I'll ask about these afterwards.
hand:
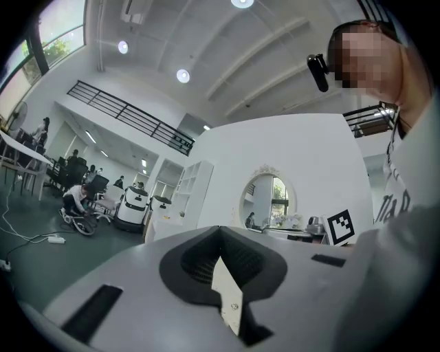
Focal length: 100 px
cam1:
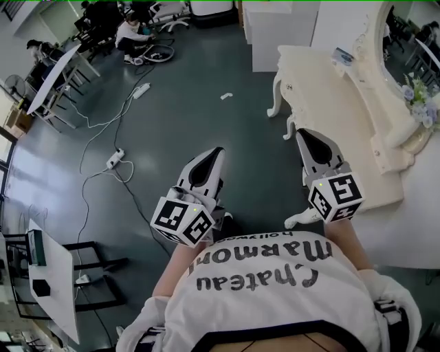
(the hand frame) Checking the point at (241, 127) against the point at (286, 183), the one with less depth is the point at (286, 183).
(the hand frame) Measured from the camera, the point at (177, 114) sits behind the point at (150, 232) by 2.54 meters.
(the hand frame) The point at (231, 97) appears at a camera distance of 4.21 meters.
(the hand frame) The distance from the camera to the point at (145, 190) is 2.76 meters.
